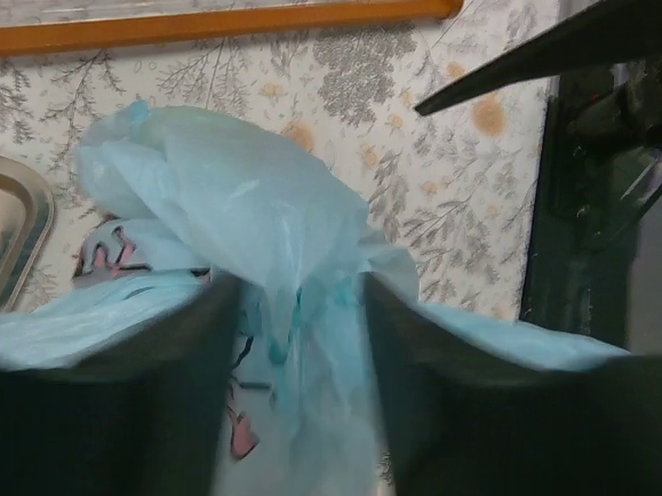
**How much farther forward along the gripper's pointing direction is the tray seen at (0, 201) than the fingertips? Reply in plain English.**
The along-axis distance from the fingertips to the tray seen at (0, 201) works out to 128 mm.

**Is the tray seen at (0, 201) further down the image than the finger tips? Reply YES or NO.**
NO.

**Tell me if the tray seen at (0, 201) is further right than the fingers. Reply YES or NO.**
NO

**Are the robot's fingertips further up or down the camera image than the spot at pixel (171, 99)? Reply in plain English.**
The robot's fingertips are further down in the camera image.

